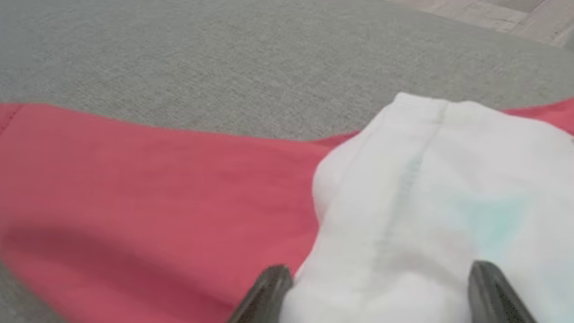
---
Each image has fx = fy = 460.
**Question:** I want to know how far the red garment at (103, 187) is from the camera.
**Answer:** 0.137 meters

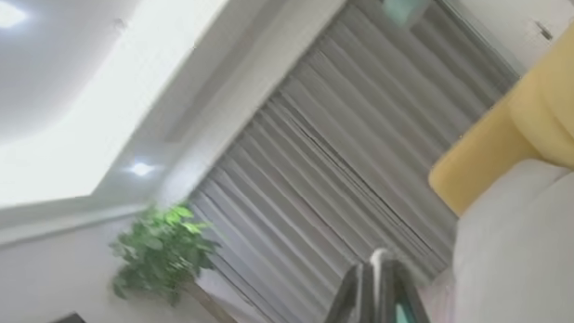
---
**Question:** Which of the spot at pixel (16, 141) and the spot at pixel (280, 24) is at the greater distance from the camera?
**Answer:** the spot at pixel (280, 24)

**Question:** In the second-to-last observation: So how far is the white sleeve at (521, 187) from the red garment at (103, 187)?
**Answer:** 0.113 meters

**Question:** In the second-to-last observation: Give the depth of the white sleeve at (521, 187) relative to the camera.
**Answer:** 0.112 meters

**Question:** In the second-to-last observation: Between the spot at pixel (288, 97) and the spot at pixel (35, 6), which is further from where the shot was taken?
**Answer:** the spot at pixel (35, 6)

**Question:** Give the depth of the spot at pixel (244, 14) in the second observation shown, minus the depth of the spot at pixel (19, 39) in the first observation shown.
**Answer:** 3.217 meters

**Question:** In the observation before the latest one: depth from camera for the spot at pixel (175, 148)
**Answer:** 0.148 meters

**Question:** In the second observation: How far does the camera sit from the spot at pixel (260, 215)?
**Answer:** 4.070 meters

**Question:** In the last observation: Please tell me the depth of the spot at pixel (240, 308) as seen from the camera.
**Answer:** 4.078 meters

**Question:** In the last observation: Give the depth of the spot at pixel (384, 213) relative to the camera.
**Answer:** 3.656 meters

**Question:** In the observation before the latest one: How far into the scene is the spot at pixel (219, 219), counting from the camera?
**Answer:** 0.126 meters

